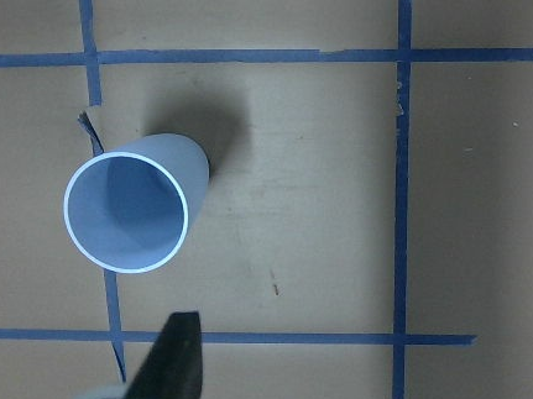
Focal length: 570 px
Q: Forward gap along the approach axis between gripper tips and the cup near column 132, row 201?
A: The gripper's remaining advance to be level with the cup near column 132, row 201 is 26.7 cm.
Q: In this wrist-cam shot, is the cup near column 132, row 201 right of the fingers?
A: No.
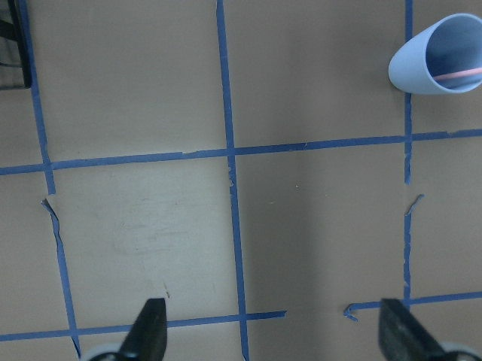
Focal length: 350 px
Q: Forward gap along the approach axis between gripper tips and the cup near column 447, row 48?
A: The gripper's remaining advance to be level with the cup near column 447, row 48 is 27.6 cm.
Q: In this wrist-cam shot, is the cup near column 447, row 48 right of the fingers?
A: Yes.
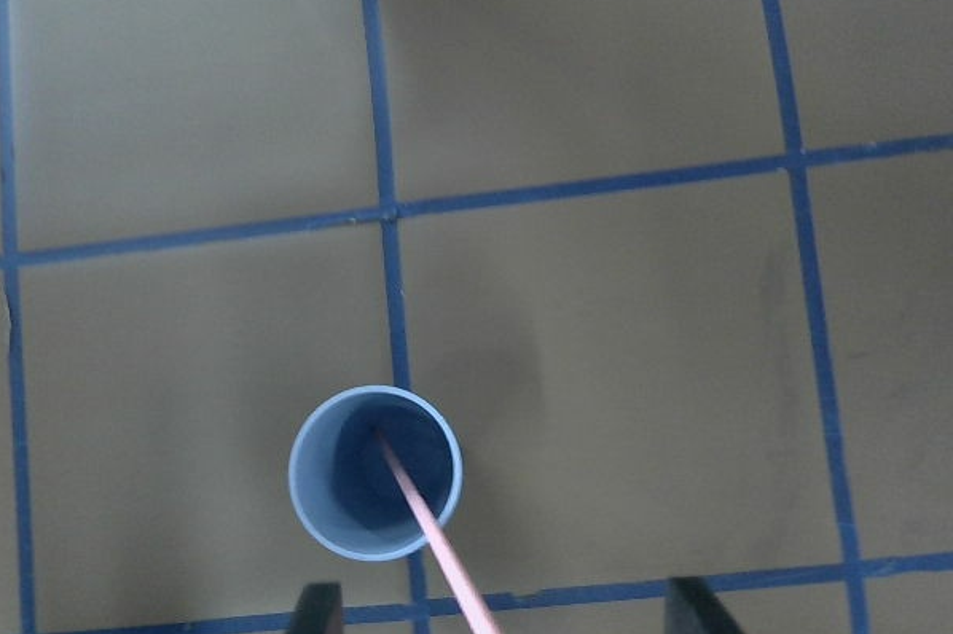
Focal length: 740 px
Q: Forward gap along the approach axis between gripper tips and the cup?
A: The gripper's remaining advance to be level with the cup is 23.6 cm.
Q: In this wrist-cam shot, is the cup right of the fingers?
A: No.
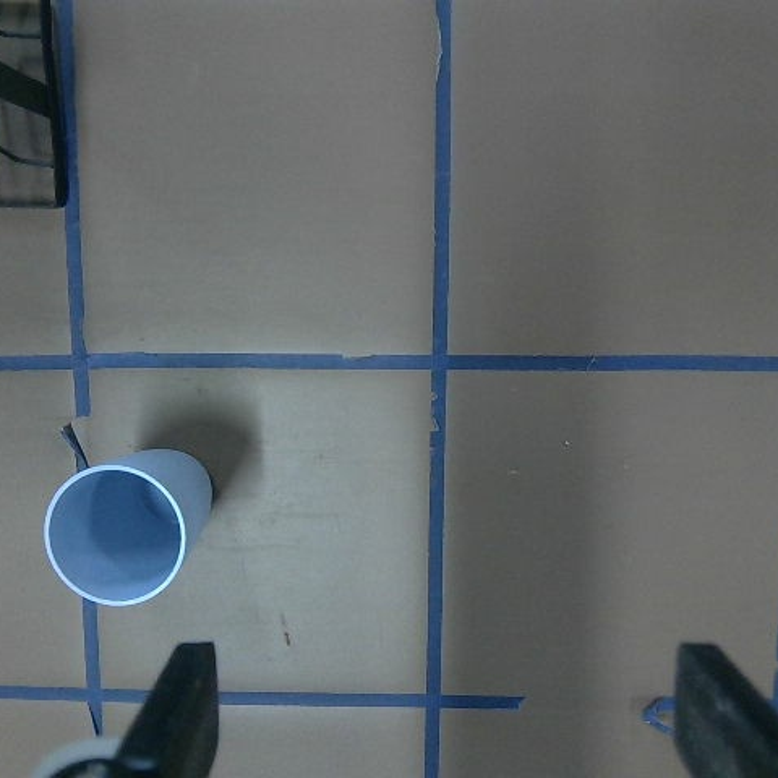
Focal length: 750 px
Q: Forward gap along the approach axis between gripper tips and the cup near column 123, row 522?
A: The gripper's remaining advance to be level with the cup near column 123, row 522 is 32.4 cm.
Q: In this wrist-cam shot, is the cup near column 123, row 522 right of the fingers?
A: No.
